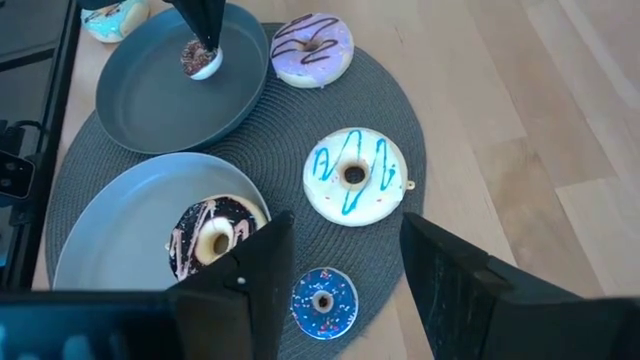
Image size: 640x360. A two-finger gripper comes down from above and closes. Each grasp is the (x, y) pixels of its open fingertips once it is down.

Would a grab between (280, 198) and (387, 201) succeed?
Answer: No

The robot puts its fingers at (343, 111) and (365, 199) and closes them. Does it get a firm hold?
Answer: No

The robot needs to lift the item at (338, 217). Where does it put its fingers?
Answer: [[302, 195], [411, 196]]

